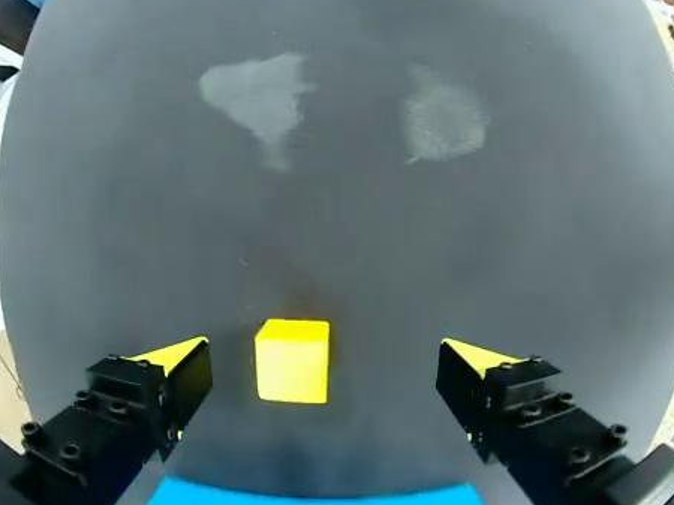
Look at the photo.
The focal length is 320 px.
[INFO] the single yellow cube seen at column 292, row 360 depth from viewpoint: 13.0 centimetres
[INFO] the spot at pixel column 228, row 147 ↔ the spot at pixel column 123, row 352 distance: 14.2 centimetres
[INFO] depth of the spot at pixel column 63, row 212: 15.1 centimetres
[INFO] nearest to cam (the spot at pixel column 228, row 147|the spot at pixel column 526, row 448): the spot at pixel column 526, row 448
